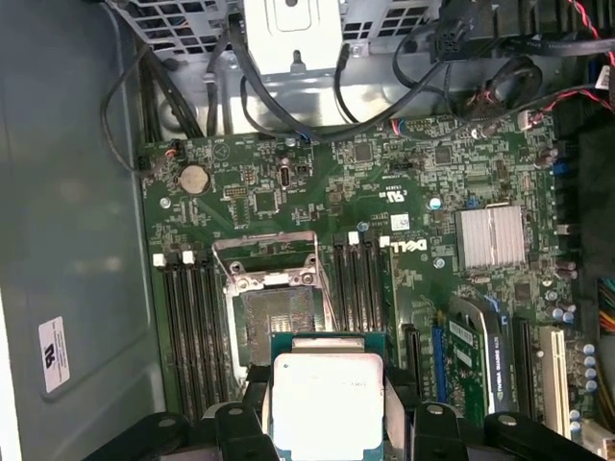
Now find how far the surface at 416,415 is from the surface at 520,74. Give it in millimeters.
It's about 274 millimeters.
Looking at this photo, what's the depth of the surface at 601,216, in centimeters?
The depth is 24.1 centimeters.
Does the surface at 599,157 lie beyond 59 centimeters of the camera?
no
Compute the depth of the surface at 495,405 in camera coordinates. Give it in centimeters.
Roughly 21.5 centimeters.
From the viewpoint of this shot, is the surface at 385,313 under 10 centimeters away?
no
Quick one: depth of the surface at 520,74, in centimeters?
Around 27.8 centimeters.
